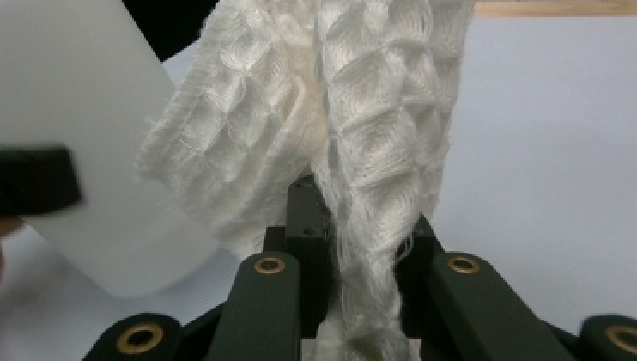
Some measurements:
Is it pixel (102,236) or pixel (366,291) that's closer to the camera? pixel (366,291)
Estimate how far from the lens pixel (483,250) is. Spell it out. seven inches
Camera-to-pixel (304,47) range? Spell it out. four inches
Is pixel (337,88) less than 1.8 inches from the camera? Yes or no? no
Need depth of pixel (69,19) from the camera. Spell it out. five inches
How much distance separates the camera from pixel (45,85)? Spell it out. five inches
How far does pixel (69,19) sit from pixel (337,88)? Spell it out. four inches
